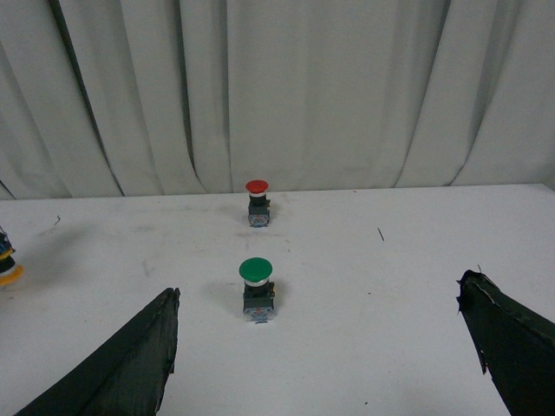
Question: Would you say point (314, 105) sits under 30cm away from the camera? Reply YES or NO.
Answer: NO

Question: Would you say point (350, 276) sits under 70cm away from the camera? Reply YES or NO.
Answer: YES

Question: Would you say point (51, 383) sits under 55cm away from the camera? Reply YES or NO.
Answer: YES

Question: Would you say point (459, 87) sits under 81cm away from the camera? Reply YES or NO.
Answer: YES

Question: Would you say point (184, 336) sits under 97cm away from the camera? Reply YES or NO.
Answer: YES

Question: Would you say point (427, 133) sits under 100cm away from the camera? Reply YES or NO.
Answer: YES

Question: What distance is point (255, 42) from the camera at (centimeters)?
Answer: 53.6cm

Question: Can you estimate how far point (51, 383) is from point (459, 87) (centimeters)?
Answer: 71.5cm

